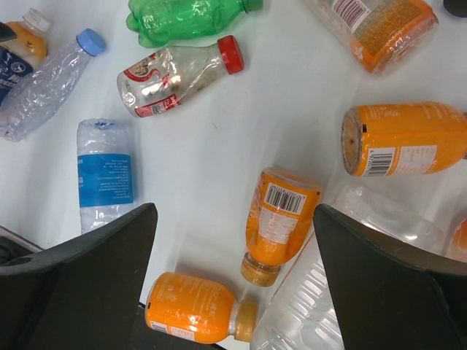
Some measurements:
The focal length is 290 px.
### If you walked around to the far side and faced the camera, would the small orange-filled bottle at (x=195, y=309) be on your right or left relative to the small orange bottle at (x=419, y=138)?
Right.

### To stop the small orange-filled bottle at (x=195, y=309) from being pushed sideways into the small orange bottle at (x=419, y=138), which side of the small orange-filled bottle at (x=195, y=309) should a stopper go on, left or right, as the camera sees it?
Right.

